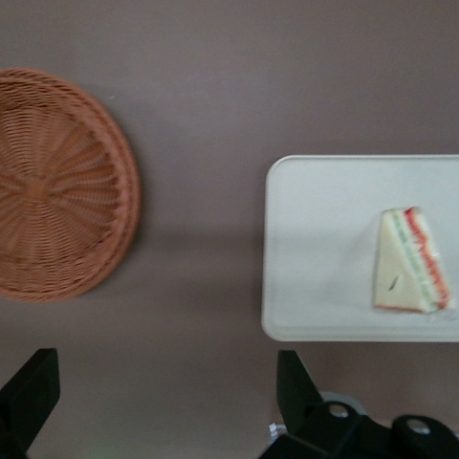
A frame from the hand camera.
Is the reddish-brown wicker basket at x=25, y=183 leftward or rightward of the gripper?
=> That's left.
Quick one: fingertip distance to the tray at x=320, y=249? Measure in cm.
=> 40.2 centimetres.
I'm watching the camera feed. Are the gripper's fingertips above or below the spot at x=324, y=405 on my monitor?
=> In the camera image, the gripper's fingertips are above the spot at x=324, y=405.
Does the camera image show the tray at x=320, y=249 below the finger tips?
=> No.
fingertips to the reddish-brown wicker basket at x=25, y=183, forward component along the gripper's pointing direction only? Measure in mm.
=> That'd be 359 millimetres.
